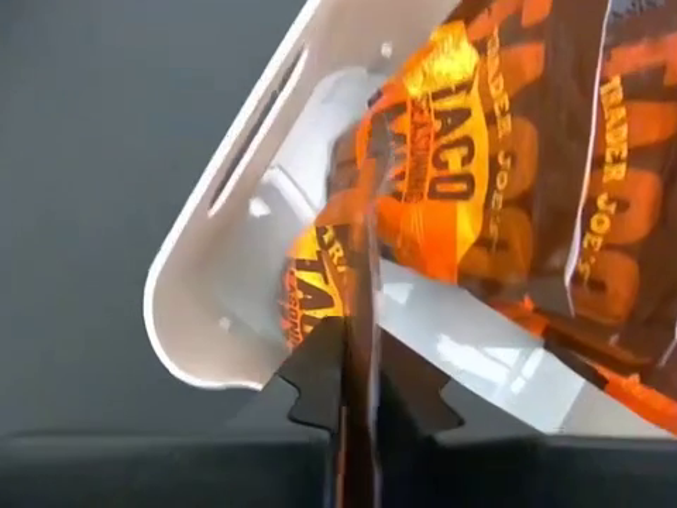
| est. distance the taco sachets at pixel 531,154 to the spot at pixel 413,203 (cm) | 4.2 |
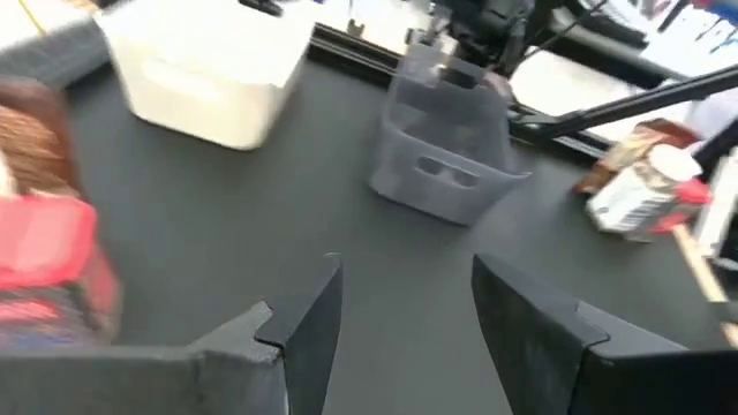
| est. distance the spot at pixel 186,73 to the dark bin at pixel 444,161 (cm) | 22.3 |
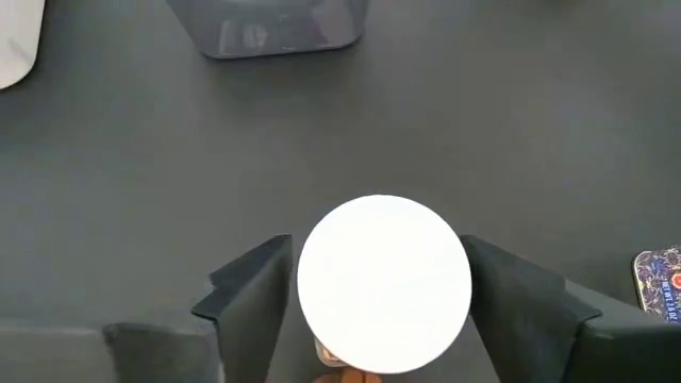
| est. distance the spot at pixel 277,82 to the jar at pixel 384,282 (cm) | 19.5 |
